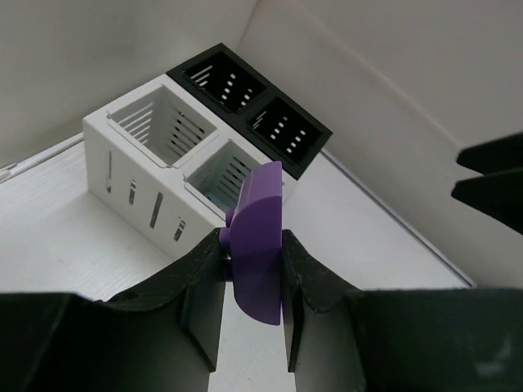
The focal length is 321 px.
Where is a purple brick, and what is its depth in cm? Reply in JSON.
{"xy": [259, 213], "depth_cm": 11.1}
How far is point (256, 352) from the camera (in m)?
0.370
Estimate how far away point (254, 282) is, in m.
0.125
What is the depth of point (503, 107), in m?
0.447
